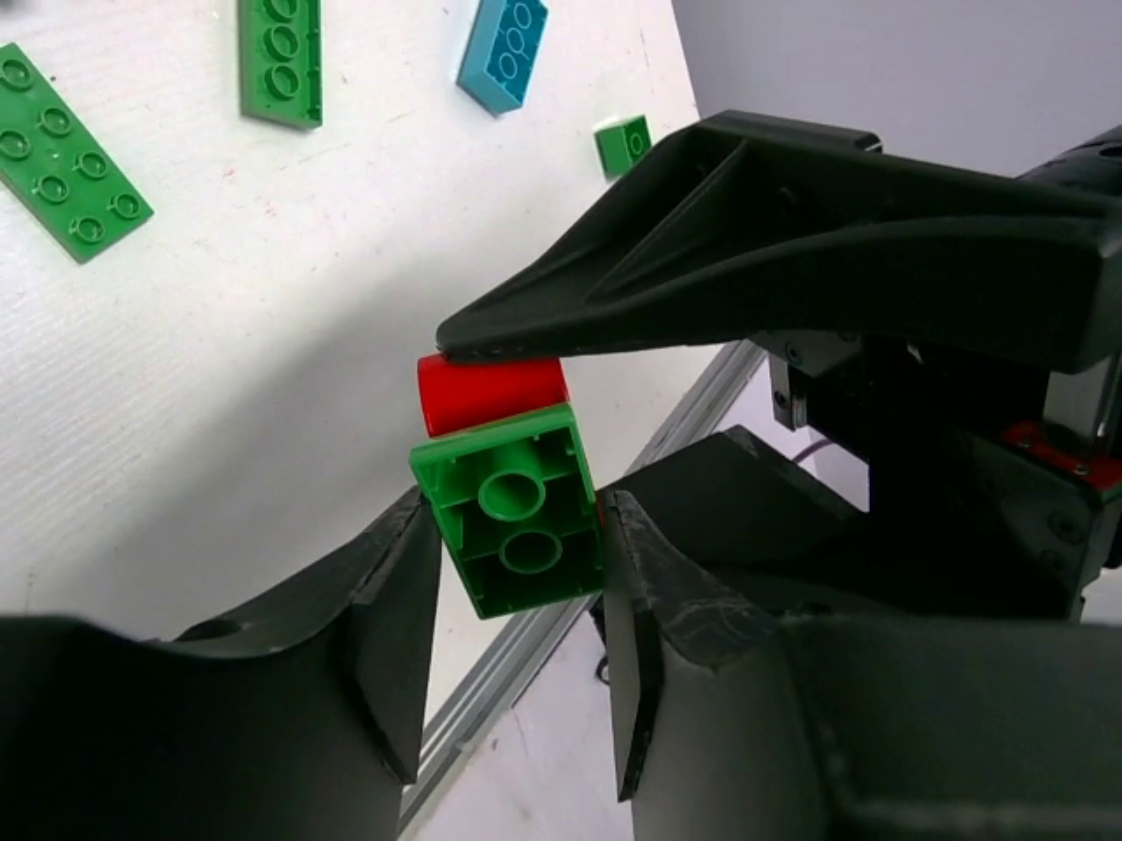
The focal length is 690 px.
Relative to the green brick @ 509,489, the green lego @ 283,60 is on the left in the image.
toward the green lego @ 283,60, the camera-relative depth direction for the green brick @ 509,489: farther
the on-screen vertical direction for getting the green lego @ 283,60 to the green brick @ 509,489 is down
